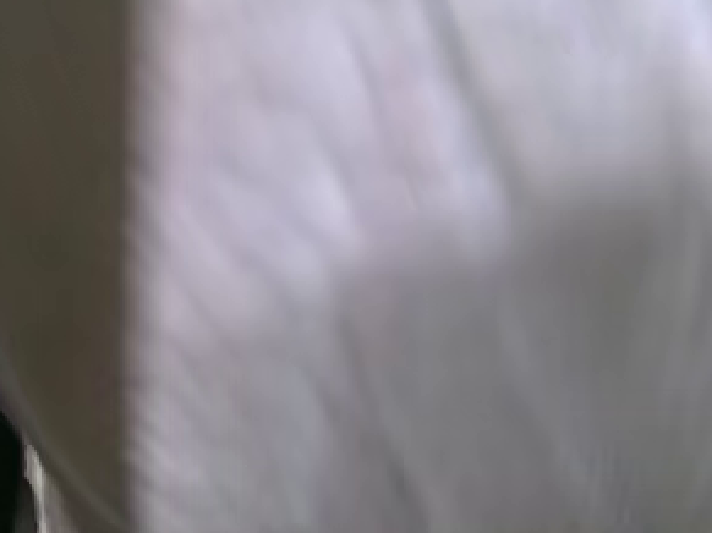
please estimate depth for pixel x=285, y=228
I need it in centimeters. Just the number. 6.3
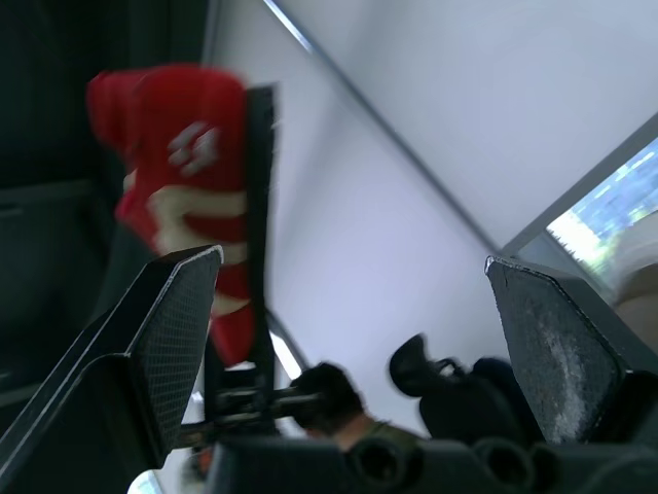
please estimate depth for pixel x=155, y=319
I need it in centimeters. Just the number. 6.8
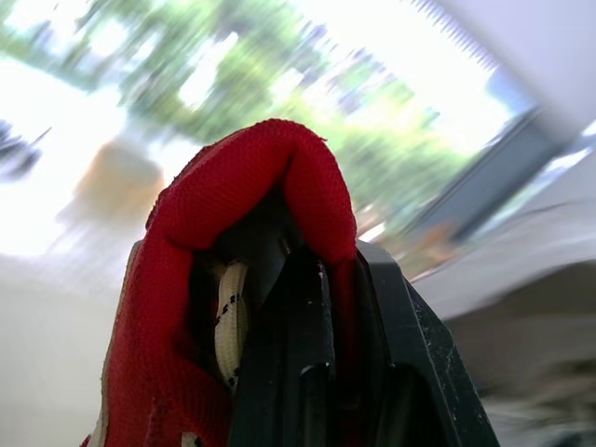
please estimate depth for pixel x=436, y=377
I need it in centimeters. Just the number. 5.7
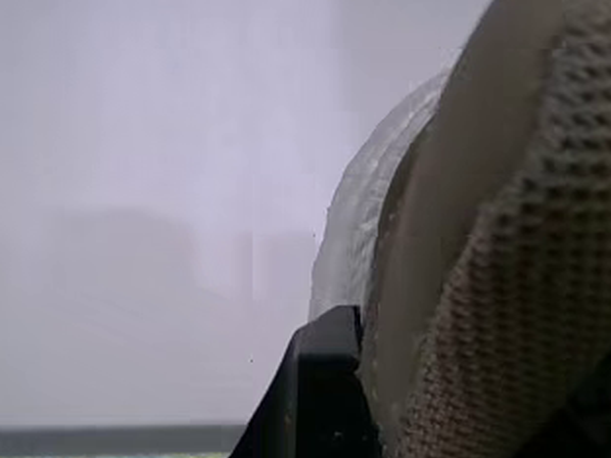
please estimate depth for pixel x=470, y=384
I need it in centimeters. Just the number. 5.9
